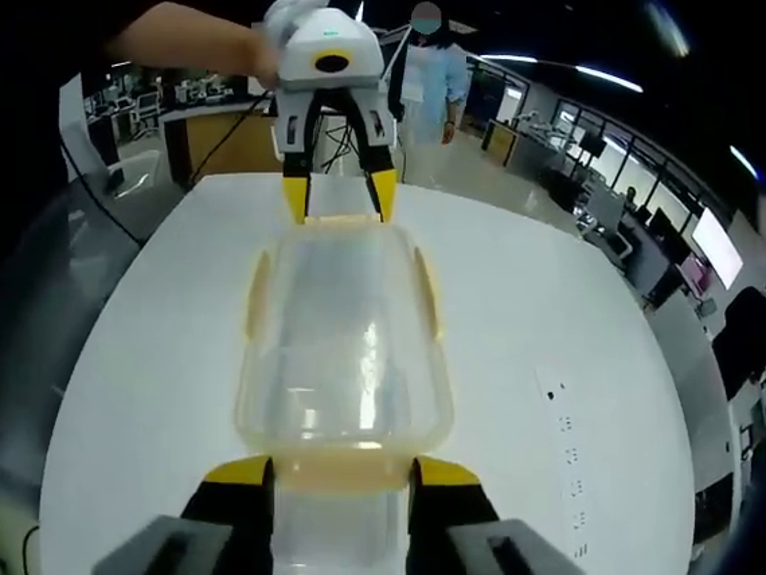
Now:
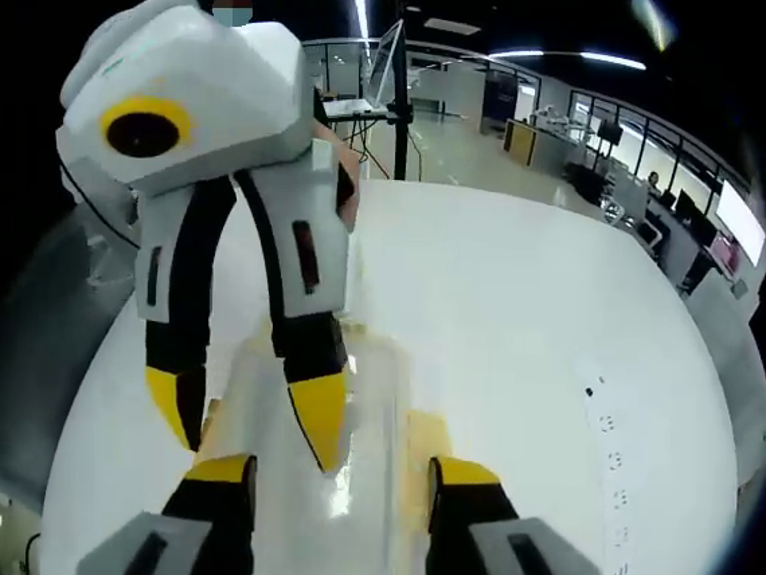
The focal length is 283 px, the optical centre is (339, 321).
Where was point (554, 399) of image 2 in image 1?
[516, 397]
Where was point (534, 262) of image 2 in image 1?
[504, 271]
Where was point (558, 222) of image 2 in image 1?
[529, 232]
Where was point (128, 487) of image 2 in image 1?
[131, 478]
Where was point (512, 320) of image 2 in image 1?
[482, 325]
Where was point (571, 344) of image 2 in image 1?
[533, 350]
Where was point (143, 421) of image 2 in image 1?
[141, 411]
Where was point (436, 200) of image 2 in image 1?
[417, 203]
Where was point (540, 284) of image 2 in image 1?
[509, 292]
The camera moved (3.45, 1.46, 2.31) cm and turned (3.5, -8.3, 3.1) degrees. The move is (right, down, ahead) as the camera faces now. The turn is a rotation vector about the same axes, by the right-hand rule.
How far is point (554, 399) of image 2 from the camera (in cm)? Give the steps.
Match in image 1: (516, 397)
Lens distortion: too large to triangulate
Depth ≈ 21.2 cm
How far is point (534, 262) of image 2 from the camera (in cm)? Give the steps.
Match in image 1: (504, 271)
Lens distortion: too large to triangulate
Depth ≈ 35.7 cm
